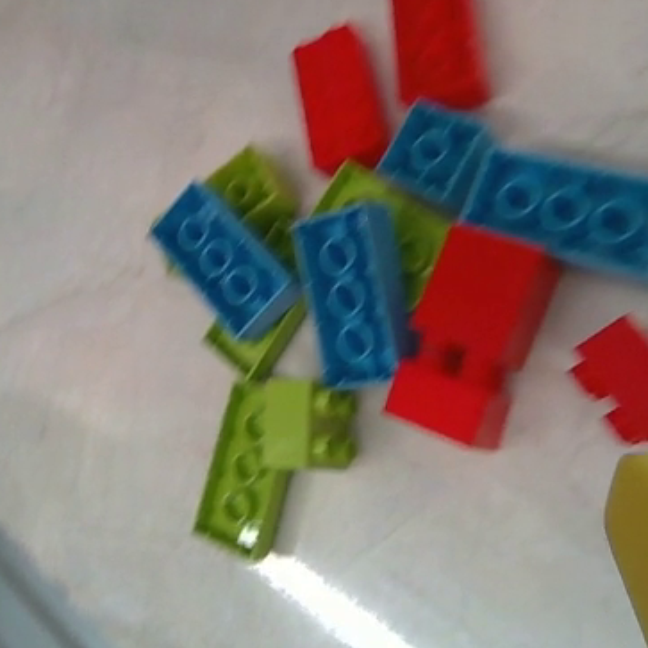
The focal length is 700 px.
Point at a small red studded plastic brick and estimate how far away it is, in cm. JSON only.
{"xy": [623, 368], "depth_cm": 19.8}
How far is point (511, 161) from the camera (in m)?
0.246
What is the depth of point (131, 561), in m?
0.309
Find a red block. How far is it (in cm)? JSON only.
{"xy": [347, 124], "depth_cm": 29.3}
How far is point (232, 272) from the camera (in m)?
0.279
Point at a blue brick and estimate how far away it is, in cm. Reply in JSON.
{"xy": [250, 290], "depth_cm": 27.4}
